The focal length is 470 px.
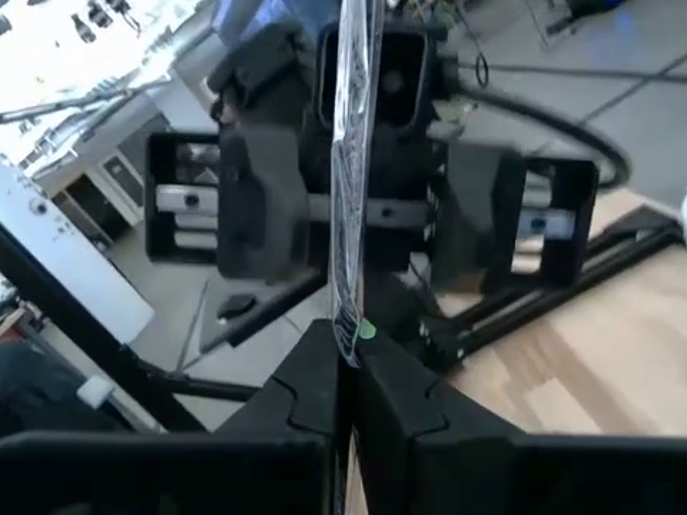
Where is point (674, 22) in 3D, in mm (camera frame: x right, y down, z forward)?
(2255, -1611, 3398)

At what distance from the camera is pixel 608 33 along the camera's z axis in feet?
12.888

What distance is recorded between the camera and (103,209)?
15.436 ft

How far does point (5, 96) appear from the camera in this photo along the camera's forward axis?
3.669 m

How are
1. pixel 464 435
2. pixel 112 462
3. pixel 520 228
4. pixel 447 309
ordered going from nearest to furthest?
pixel 112 462, pixel 464 435, pixel 520 228, pixel 447 309

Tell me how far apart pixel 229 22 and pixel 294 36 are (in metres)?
1.082

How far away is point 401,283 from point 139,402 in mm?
419

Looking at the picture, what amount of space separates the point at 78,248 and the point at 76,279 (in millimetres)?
298

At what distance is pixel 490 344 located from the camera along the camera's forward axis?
26.99 inches

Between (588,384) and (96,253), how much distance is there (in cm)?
456.0

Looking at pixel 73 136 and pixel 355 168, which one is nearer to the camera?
pixel 355 168

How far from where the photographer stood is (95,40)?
13.207ft

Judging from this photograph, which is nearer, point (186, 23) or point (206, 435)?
point (206, 435)

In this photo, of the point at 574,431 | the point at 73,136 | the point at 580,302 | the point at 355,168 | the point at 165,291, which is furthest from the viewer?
the point at 165,291

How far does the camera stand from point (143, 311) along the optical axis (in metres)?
4.479

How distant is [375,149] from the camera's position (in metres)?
0.198

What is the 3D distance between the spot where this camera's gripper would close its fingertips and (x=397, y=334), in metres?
0.581

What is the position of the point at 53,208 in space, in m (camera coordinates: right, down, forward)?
(-2.674, -0.457, 4.040)

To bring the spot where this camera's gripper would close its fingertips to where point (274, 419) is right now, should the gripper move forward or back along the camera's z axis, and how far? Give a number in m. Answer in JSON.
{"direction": "back", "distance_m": 0.049}

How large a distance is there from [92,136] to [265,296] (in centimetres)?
422.9

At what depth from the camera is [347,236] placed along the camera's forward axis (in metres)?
0.099

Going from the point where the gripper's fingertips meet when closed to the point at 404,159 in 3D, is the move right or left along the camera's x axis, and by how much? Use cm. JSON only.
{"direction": "right", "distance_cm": 2.5}

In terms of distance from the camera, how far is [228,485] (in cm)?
3.5

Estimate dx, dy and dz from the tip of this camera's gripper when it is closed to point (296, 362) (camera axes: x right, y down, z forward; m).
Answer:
(-0.008, -0.001, -0.029)

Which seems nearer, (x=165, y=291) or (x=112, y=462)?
(x=112, y=462)

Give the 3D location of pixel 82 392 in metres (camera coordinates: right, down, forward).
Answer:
(-0.995, 0.516, 1.672)

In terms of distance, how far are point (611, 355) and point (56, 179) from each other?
500.4cm
